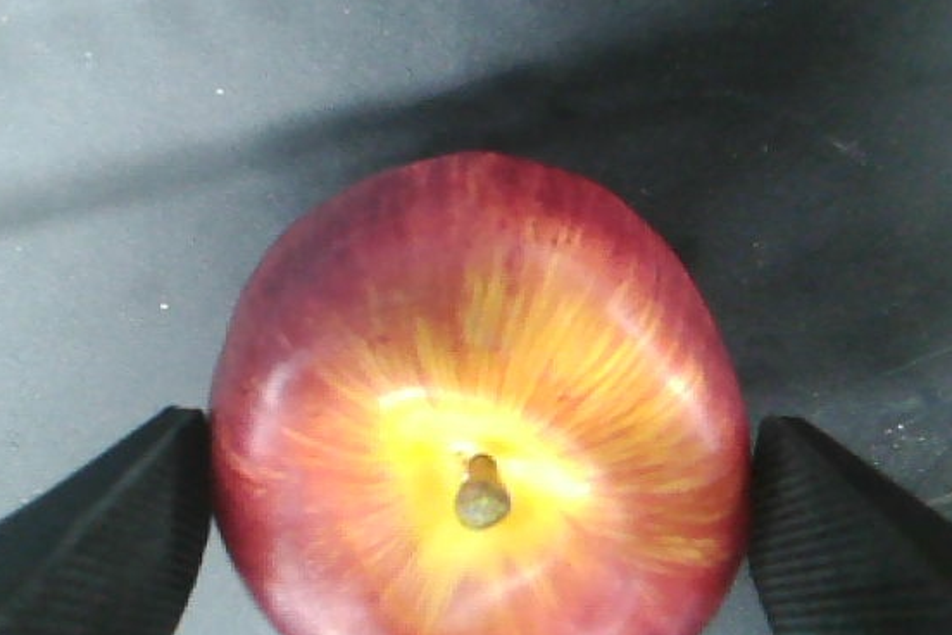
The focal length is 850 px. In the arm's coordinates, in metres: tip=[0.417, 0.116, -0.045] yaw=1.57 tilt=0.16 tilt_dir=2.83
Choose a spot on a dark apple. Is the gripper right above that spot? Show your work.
Dark apple: pixel (482, 437)
Going straight down, the gripper lands at: (492, 475)
Offset right in the picture: about -0.002 m
Offset up in the picture: about 0.012 m
Picture right, in the arm's axes = (cos(yaw), sin(yaw)) = (cos(1.57), sin(1.57)) = (0.001, 1.000)
Picture up, in the arm's axes = (-sin(yaw), cos(yaw)) = (-1.000, 0.001)
Move = offset right * picture right + offset up * picture up = -0.002 * (0.001, 1.000) + 0.012 * (-1.000, 0.001) = (-0.012, -0.002) m
New position = tip + move = (0.417, 0.116) + (-0.012, -0.002) = (0.405, 0.114) m
Distance to move = sqrt((-0.012)^2 + (-0.002)^2) = 0.012 m
Lined up (within 0.02 m)? 0.012 < 0.02, so yes
